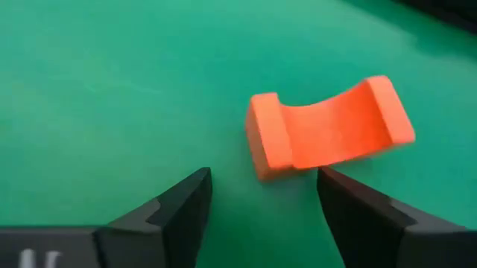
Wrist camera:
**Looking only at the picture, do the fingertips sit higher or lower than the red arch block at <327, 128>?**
Lower.

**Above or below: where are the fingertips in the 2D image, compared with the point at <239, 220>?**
Above.

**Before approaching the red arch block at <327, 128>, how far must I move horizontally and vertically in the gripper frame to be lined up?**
29 mm right; 20 mm up.

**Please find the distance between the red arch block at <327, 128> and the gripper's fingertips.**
About 36 mm.

